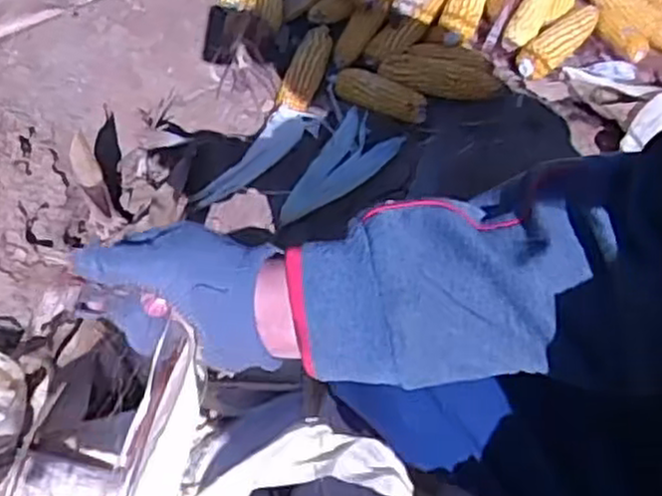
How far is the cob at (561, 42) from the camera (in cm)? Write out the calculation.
Endpoints: (519, 75), (597, 9)
Real size ≈ 15.5 cm
Apparent size = sqrt((597 - 519)^2 + (75 - 9)^2) = 102 px
Focal length ≈ 740 px
Distance from the camera = focal length * real size / apparent size = 740 * 15.5 / 102 = 112.5 cm
